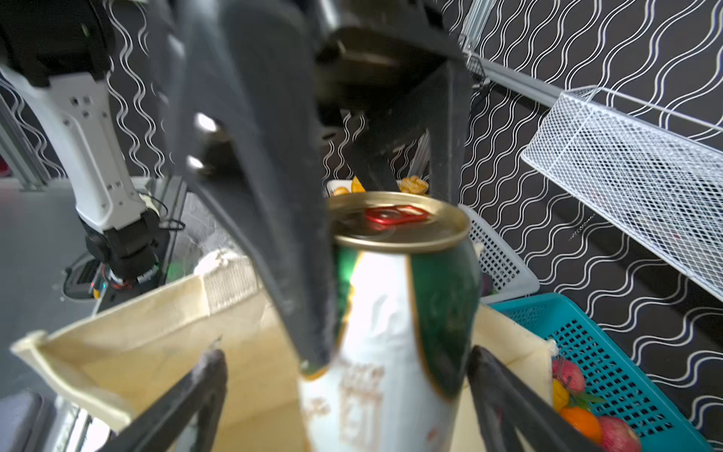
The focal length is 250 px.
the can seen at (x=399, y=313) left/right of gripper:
right
